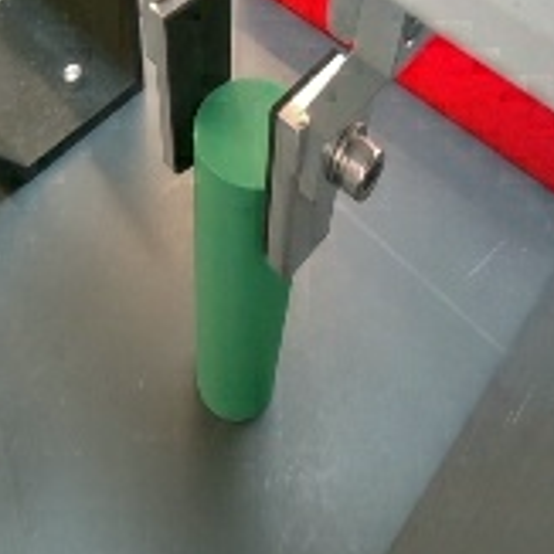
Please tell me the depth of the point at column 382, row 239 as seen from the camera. ~262 millimetres
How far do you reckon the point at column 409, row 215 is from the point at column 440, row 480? ~107 millimetres
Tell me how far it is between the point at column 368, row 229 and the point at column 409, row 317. ~40 millimetres
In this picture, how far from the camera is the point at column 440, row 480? ~199 millimetres
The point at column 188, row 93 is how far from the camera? ~146 millimetres
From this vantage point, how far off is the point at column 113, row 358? ~216 millimetres
